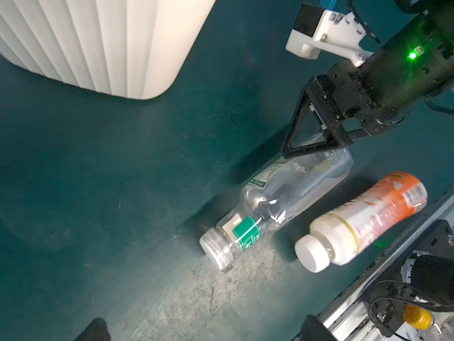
Q1. Tell me the sideways offset of the orange-and-white bottle near (344, 231) relative to the end effector.
A1. 16 centimeters to the right

